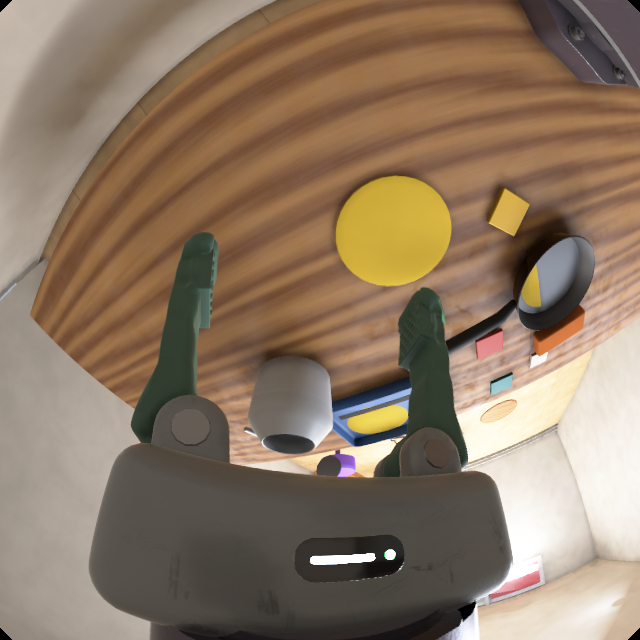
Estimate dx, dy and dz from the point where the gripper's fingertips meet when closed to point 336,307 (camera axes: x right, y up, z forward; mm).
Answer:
(25, -2, 235)

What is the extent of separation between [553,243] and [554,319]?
0.569ft

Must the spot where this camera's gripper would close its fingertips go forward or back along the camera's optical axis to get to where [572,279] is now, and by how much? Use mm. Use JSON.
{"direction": "forward", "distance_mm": 184}

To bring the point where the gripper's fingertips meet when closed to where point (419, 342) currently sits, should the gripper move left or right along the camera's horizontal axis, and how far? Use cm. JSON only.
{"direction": "right", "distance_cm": 4.4}

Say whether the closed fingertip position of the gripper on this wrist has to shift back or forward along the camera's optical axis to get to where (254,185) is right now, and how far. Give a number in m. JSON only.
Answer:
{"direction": "forward", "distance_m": 0.125}

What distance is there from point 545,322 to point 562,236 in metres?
0.17

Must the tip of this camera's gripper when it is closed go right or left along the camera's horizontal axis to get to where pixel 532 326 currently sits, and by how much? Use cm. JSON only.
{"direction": "right", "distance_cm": 36.2}

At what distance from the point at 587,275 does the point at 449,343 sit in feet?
0.98

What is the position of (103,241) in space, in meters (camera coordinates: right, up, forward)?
(-0.313, 0.113, 0.287)

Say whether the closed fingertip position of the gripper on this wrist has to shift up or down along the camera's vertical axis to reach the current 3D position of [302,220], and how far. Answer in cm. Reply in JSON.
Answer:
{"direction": "up", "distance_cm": 9.3}

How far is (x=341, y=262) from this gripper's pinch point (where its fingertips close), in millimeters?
198

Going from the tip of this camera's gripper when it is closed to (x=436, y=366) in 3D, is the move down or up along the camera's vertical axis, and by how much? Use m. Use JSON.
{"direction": "down", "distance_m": 0.038}

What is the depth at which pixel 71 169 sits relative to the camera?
0.67 meters

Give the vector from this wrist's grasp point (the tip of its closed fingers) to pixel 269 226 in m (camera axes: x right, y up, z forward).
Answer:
(-0.056, 0.088, 0.158)

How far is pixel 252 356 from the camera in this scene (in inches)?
17.13

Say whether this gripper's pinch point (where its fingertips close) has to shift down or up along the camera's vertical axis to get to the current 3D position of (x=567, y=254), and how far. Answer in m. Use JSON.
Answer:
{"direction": "up", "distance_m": 0.085}

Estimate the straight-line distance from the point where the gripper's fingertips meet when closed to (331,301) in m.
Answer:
0.23

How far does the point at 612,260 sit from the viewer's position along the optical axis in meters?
0.29

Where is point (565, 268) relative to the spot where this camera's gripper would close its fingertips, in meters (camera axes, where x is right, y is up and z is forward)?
(0.409, 0.066, 0.172)

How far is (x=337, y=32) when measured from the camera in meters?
0.15
